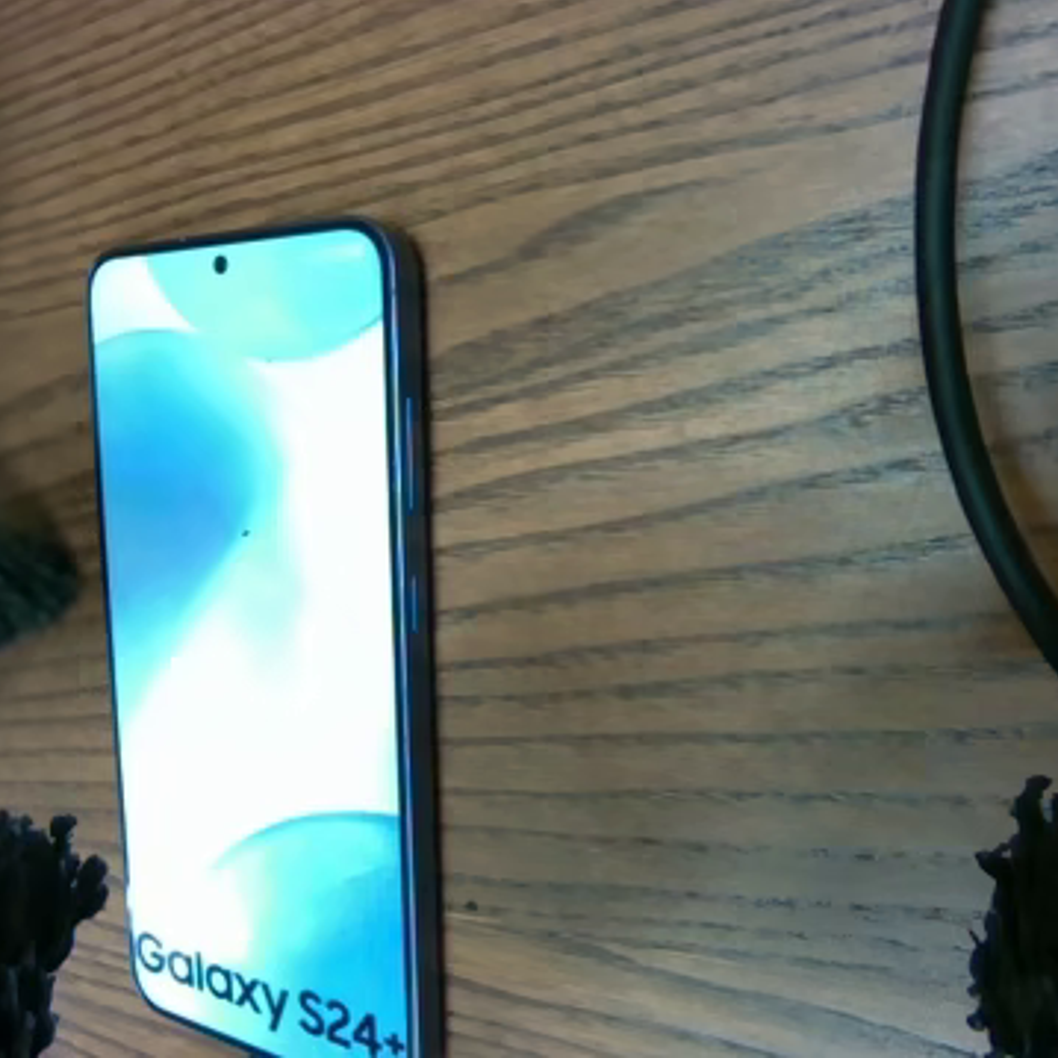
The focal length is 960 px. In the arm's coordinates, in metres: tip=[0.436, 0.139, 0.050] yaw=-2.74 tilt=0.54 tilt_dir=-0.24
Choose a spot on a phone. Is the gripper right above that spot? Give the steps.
Phone: pixel (257, 325)
Going straight down, the gripper lands at: (704, 709)
Gap right in the image ≈ -0.080 m
Gap up in the image ≈ 0.060 m
Image right, in the arm's axes = (cos(yaw), sin(yaw)) = (cos(-2.74), sin(-2.74)) = (-0.920, -0.391)
Image up, in the arm's axes = (-sin(yaw), cos(yaw)) = (0.391, -0.920)
Move = gap right × image right + gap up × image up = -0.080 × (-0.920, -0.391) + 0.060 × (0.391, -0.920) = (0.097, -0.024) m
Goal = tip + move = (0.436, 0.139) + (0.097, -0.024) = (0.533, 0.115) m
Distance to move = √(0.097² + (-0.024)²) = 0.100 m
Lined up (within 0.02 m)? 0.100 ≥ 0.02, so no
